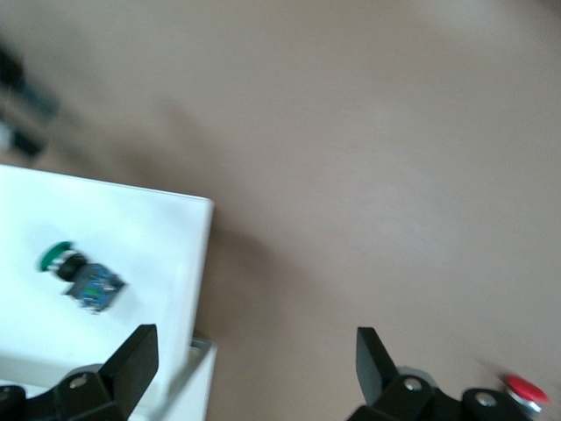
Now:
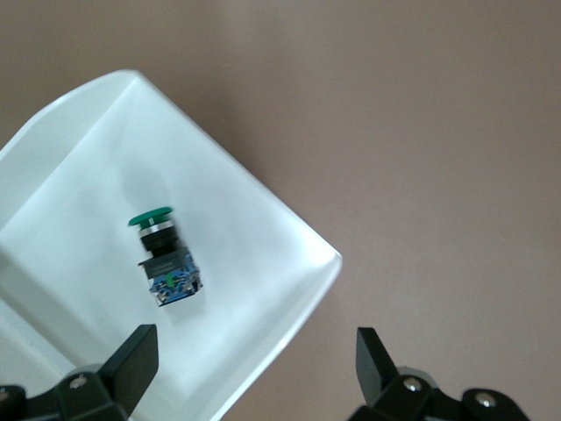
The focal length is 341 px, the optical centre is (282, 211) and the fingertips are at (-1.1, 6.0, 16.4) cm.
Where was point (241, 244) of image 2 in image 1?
[140, 238]
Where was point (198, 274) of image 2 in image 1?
[116, 276]
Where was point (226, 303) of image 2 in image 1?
[154, 285]
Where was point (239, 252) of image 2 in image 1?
[139, 243]
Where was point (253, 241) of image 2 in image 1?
[150, 231]
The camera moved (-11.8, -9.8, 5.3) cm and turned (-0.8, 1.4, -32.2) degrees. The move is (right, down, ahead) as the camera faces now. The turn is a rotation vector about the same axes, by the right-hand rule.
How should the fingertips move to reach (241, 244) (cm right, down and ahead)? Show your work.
Match in image 1: (140, 238)
Lens distortion: small
Corrected for the turn = (140, 238) rotated by (0.8, -1.4, 32.2) degrees = (139, 151)
Shift in x = 139 - 241 = -102 px
Pixels from centre = 139 - 282 = -143 px
Depth = (focal length · move right - pixels from centre · move ahead) / shift = (341 · (-11.8) - (-143) · 5.3) / (-102) = (-4023.8 - (-757.9)) / (-102) = -3265.9 / (-102) = 32.0 cm
Right of the camera = (x - centre x) · depth / focal length = (241 - 282) · 32.0 / 341 = -3.8 cm
Down from the camera = (y - centre y) · depth / focal length = (244 - 211) · 32.0 / 341 = 3.1 cm
Offset = (right, down, depth) - fingertips = (-3.8, 3.1, 32.0) - (-1.1, 6.0, 16.4) = (-2.7, -2.9, 15.6) cm
Between the fingers? no
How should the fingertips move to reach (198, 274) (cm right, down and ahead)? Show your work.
Match in image 1: (116, 276)
Lens distortion: small
Corrected for the turn = (116, 276) rotated by (0.8, -1.4, 32.2) degrees = (98, 170)
Shift in y = 170 - 274 = -104 px
Pixels from centre = 170 - 211 = -41 px
Depth = (focal length · move down - pixels from centre · move ahead) / shift = (341 · (-9.8) - (-41) · 5.3) / (-104) = (-3341.8 - (-217.3)) / (-104) = -3124.5 / (-104) = 30.0 cm
Right of the camera = (x - centre x) · depth / focal length = (198 - 282) · 30.0 / 341 = -7.4 cm
Down from the camera = (y - centre y) · depth / focal length = (274 - 211) · 30.0 / 341 = 5.5 cm
Offset = (right, down, depth) - fingertips = (-7.4, 5.5, 30.0) - (-1.1, 6.0, 16.4) = (-6.3, -0.5, 13.6) cm
Between the fingers? no
